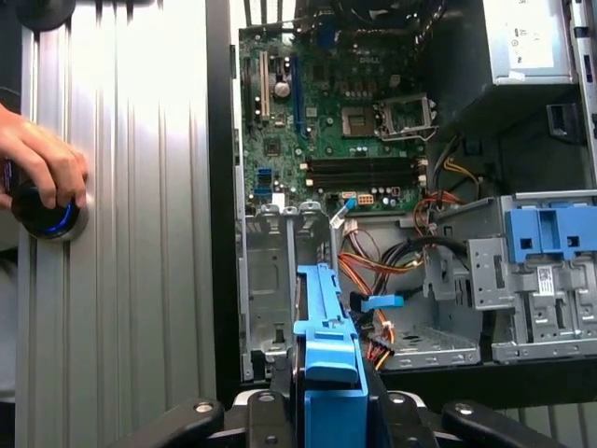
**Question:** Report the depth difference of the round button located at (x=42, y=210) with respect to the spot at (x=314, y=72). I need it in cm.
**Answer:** -6.7

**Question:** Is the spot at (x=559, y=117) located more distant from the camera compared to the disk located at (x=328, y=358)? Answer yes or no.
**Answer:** Yes.

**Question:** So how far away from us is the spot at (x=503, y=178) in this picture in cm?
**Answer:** 48.0

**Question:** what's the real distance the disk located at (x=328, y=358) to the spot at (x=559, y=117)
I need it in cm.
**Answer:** 35.3

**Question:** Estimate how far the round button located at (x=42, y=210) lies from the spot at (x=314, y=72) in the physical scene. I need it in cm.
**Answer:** 36.4

